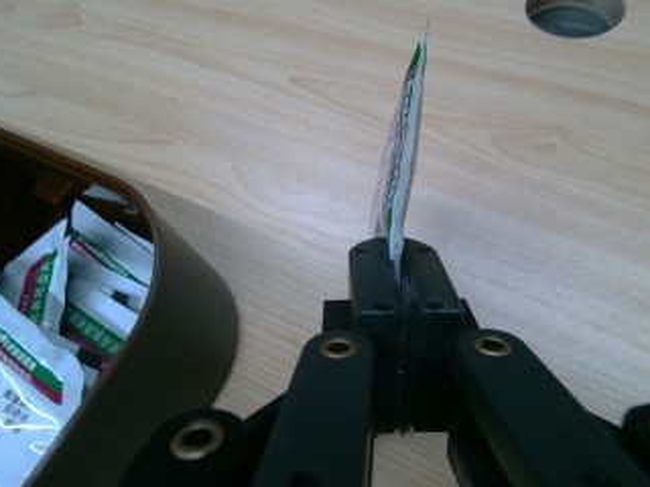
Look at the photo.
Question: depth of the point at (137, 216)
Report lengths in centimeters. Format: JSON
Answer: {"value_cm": 18.0}

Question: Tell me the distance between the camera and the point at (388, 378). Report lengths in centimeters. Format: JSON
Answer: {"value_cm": 8.0}

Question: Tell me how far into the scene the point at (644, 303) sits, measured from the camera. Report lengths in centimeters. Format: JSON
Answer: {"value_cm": 15.5}

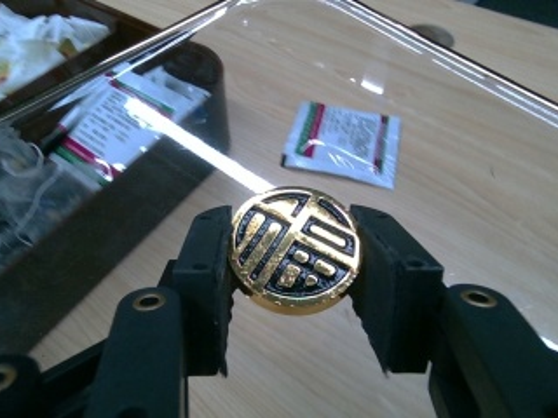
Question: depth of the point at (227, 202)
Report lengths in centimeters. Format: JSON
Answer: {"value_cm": 26.4}

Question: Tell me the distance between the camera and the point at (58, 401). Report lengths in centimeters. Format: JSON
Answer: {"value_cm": 5.8}

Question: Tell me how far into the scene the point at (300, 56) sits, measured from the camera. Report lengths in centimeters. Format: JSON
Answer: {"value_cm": 36.1}

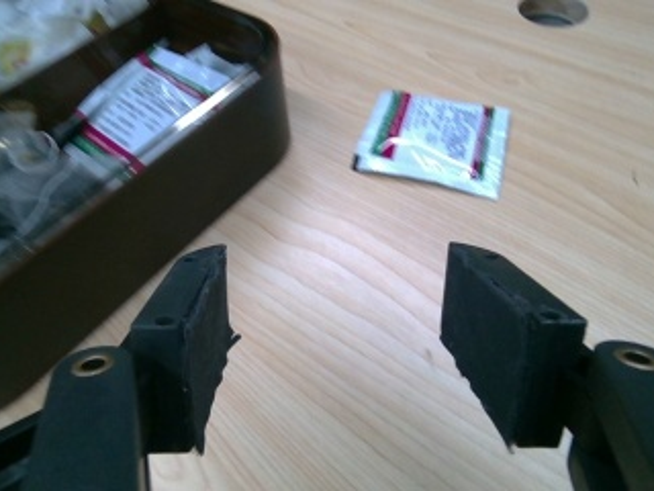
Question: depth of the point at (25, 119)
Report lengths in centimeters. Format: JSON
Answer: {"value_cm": 21.2}

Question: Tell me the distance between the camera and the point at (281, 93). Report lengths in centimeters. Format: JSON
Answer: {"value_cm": 23.9}

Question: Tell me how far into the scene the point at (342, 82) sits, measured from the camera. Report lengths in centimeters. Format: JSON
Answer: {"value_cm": 31.0}

